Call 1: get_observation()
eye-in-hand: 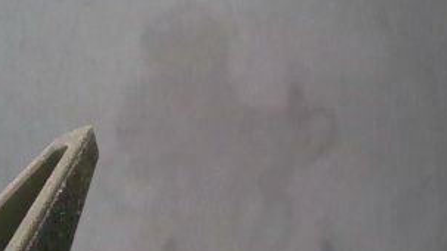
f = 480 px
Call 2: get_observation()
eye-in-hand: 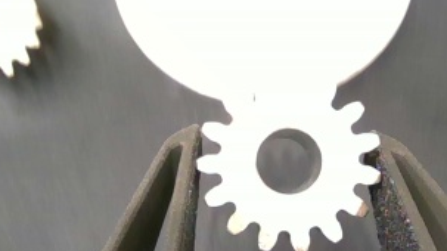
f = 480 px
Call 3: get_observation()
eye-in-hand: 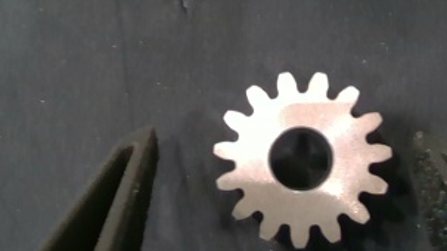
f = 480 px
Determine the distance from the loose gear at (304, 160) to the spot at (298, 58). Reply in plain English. The distance is about 3.0 centimetres.
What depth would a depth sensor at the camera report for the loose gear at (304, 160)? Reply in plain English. The loose gear at (304, 160) sits about 13.5 centimetres away.
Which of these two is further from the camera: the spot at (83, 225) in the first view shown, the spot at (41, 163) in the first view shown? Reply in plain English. The spot at (83, 225) in the first view shown, by depth.
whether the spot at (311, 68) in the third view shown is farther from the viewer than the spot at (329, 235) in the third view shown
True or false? true
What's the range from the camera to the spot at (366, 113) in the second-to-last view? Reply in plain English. It's about 21.4 centimetres away.
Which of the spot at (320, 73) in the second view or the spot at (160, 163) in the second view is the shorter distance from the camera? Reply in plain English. The spot at (160, 163) in the second view is nearer.
